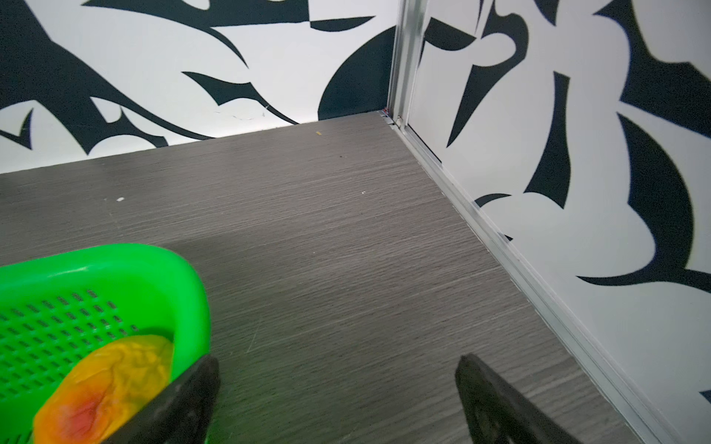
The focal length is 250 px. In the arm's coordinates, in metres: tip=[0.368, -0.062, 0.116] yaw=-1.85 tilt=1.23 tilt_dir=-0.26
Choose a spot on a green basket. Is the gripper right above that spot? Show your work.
Green basket: pixel (77, 299)
Where the gripper would land: (353, 417)
Offset right in the picture ≈ -0.161 m
Offset up in the picture ≈ 0.042 m
Picture right, in the arm's axes = (cos(yaw), sin(yaw)) = (cos(-1.85), sin(-1.85)) = (-0.276, -0.961)
Picture up, in the arm's axes = (-sin(yaw), cos(yaw)) = (0.961, -0.276)
Move = offset right * picture right + offset up * picture up = -0.161 * (-0.276, -0.961) + 0.042 * (0.961, -0.276) = (0.085, 0.143) m
Target = tip + move = (0.368, -0.062) + (0.085, 0.143) = (0.453, 0.081) m
Distance to move = sqrt(0.085^2 + 0.143^2) = 0.166 m
Lined up (within 0.02 m)? 0.166 >= 0.02, so no
